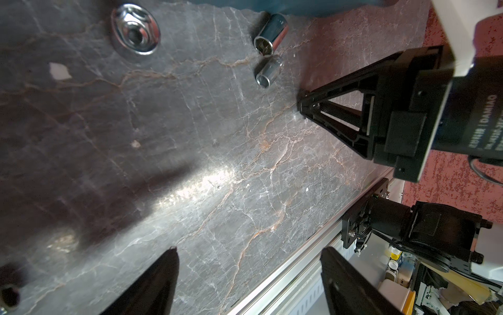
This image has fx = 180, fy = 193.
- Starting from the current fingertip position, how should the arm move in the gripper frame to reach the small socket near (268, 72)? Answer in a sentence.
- It needs 1.5 cm to the right, 8.0 cm up and 9.4 cm forward.
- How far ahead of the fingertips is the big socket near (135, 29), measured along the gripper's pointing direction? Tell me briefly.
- 3.6 cm more.
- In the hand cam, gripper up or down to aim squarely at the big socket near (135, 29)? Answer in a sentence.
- Shift up.
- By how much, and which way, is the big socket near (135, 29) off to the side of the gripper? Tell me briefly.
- Close to 5.3 cm to the left.
